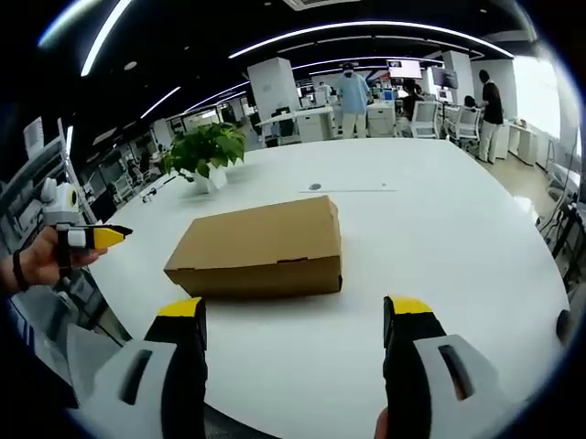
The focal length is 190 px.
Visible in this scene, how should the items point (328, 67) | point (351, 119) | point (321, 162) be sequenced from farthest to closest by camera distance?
point (328, 67), point (351, 119), point (321, 162)

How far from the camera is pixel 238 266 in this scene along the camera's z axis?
250mm

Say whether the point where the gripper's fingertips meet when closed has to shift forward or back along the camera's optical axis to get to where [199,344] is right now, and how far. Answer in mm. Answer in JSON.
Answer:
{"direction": "back", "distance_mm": 60}

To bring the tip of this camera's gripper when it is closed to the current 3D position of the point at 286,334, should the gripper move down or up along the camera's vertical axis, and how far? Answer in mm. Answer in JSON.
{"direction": "down", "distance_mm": 114}

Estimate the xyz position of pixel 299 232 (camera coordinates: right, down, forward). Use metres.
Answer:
(0.009, 0.024, 0.280)

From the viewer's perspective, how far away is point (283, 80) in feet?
13.297

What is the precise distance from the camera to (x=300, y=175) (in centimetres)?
70.4

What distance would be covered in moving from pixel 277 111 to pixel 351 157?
4469 mm

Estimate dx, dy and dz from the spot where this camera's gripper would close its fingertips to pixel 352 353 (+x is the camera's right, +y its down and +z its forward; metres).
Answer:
(0.065, 0.122, 0.067)

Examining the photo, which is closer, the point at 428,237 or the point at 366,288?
the point at 366,288

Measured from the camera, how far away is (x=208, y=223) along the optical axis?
367 millimetres

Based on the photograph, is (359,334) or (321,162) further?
(321,162)

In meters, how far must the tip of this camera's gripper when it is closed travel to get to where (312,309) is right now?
0.164

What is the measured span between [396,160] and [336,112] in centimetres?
254.4

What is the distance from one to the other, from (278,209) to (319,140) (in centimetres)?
302.1

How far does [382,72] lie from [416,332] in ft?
20.689

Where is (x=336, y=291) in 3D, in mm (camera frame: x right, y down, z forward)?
(67, 117, 281)

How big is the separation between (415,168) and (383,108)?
7.896ft

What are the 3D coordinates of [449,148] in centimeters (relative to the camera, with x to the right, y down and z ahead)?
(77.5, -33.9, 68.9)

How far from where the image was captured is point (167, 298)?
0.328 meters

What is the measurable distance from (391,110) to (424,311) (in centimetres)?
305.0

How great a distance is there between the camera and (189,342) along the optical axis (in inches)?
2.38

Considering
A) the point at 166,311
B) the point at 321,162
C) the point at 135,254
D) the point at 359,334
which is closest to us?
the point at 166,311

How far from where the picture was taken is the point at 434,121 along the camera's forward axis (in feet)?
5.587

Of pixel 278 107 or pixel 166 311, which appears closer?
pixel 166 311

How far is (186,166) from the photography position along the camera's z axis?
648 mm

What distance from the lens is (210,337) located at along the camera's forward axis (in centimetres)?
24.7
